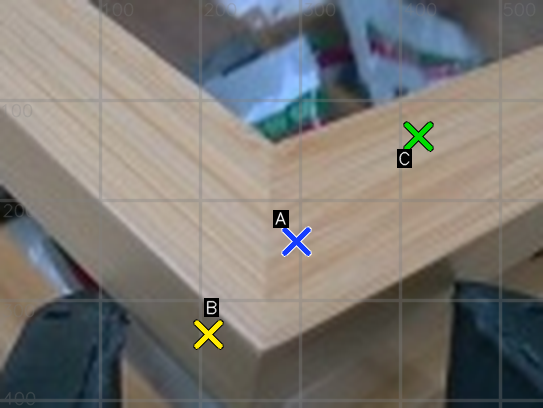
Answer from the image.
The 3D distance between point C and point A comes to 0.033 metres.
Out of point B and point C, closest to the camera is point B.
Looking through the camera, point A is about 0.096 metres away.
